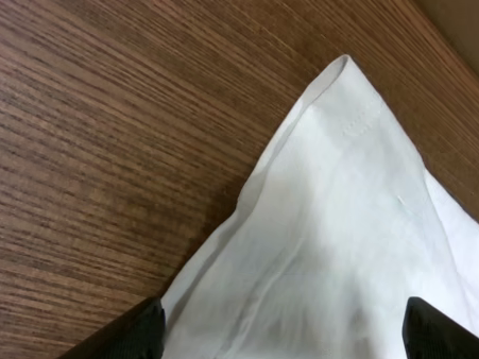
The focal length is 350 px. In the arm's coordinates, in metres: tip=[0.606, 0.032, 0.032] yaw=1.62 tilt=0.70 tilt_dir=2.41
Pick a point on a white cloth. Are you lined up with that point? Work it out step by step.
White cloth: at (346, 237)
Where the gripper would land if it went straight down: (232, 284)
Gap right in the image ≈ 0.054 m
Gap up in the image ≈ 0.015 m
Image right, in the arm's axes = (cos(yaw), sin(yaw)) = (cos(1.62), sin(1.62)) = (-0.049, 0.999)
Image up, in the arm's axes = (-sin(yaw), cos(yaw)) = (-0.999, -0.049)
Move = gap right × image right + gap up × image up = 0.054 × (-0.049, 0.999) + 0.015 × (-0.999, -0.049) = (-0.018, 0.053) m
New position = tip + move = (0.606, 0.032) + (-0.018, 0.053) = (0.588, 0.085) m
Distance to move = √((-0.018)² + 0.053²) = 0.056 m
Lined up (within 0.02 m)? 0.056 ≥ 0.02, so no
